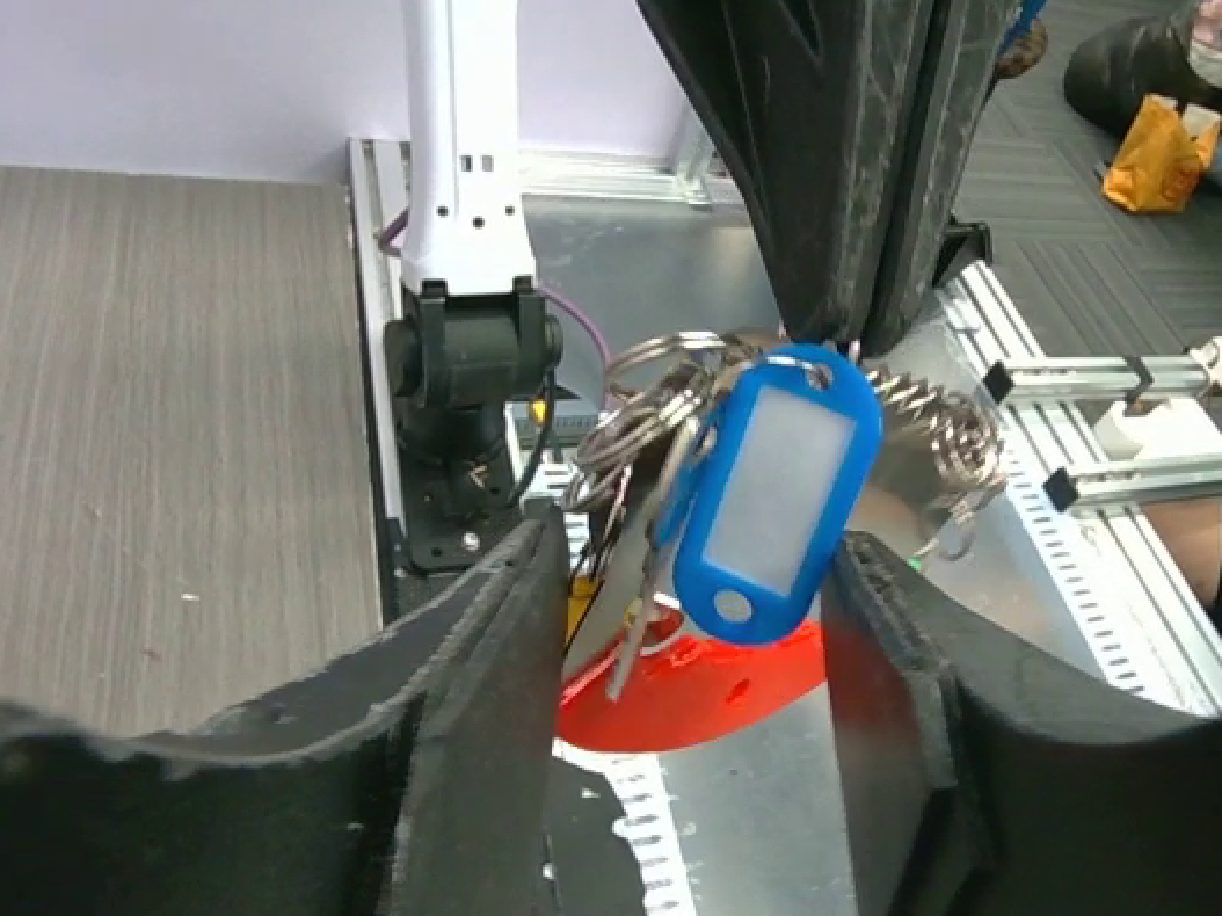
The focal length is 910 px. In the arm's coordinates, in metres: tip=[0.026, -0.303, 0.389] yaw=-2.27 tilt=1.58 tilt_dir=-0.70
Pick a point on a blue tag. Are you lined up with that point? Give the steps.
Blue tag: at (775, 478)
Where the gripper would land if it went straight down: (698, 543)
Offset right in the picture ~ 0.005 m
Offset up in the picture ~ -0.005 m (as if seen from straight overhead; perspective puts the point's pixel above the landing spot)
Picture right, in the arm's axes = (cos(yaw), sin(yaw)) = (cos(-2.27), sin(-2.27)) = (-0.644, -0.765)
Picture up, in the arm's axes = (-sin(yaw), cos(yaw)) = (0.765, -0.644)
Move = offset right * picture right + offset up * picture up = 0.005 * (-0.644, -0.765) + (-0.005) * (0.765, -0.644) = (-0.007, -0.001) m
New position = tip + move = (0.026, -0.303) + (-0.007, -0.001) = (0.019, -0.304) m
Length of the move = sqrt((-0.007)**2 + (-0.001)**2) = 0.007 m
Lined up (within 0.02 m)? 0.007 < 0.02, so yes
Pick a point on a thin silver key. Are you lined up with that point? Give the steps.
Thin silver key: at (652, 569)
Where the gripper would land if it went straight down: (698, 543)
Offset right in the picture ~ -0.008 m
Offset up in the picture ~ -0.009 m
Picture right, in the arm's axes = (cos(yaw), sin(yaw)) = (cos(-2.27), sin(-2.27)) = (-0.644, -0.765)
Picture up, in the arm's axes = (-sin(yaw), cos(yaw)) = (0.765, -0.644)
Move = offset right * picture right + offset up * picture up = -0.008 * (-0.644, -0.765) + (-0.009) * (0.765, -0.644) = (-0.002, 0.012) m
New position = tip + move = (0.026, -0.303) + (-0.002, 0.012) = (0.024, -0.291) m
Length of the move = sqrt((-0.002)**2 + 0.012**2) = 0.012 m
Lined up (within 0.02 m)? 0.012 < 0.02, so yes
